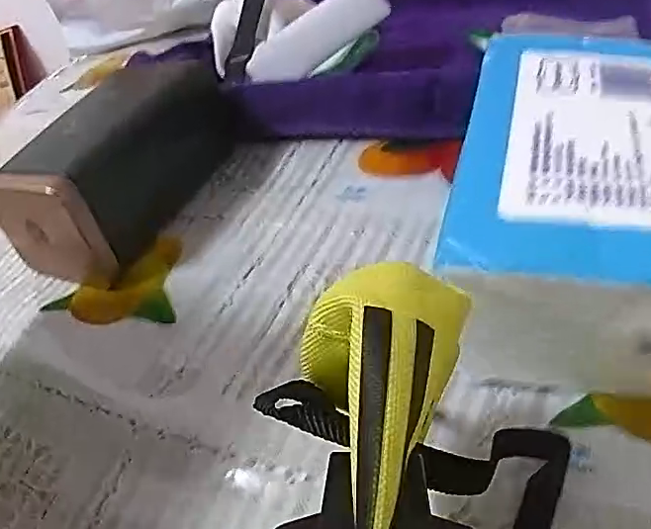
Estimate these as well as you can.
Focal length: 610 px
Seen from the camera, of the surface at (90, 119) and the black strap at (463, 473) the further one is the surface at (90, 119).
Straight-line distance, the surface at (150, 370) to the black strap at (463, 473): 13.3 cm.
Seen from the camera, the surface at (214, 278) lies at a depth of 27.2 cm.
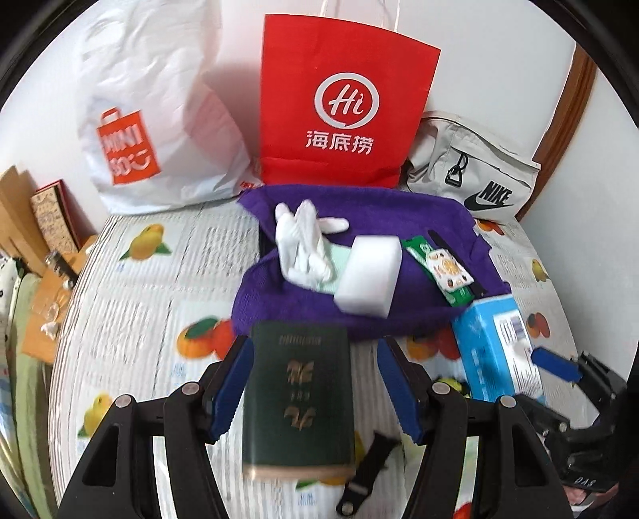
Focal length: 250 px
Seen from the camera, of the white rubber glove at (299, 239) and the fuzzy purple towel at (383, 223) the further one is the fuzzy purple towel.
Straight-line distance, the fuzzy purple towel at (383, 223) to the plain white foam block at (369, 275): 15.1 cm.
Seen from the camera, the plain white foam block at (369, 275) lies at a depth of 22.9 cm.
